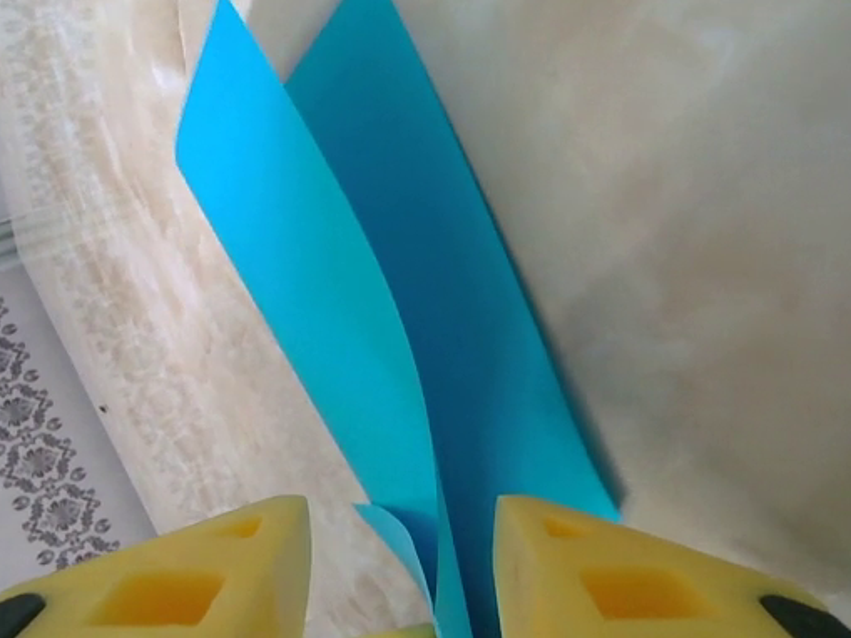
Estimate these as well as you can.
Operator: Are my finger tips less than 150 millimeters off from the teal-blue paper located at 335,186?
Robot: yep
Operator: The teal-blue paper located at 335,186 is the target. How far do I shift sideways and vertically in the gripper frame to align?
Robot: 13 millimeters to the left, 31 millimeters up
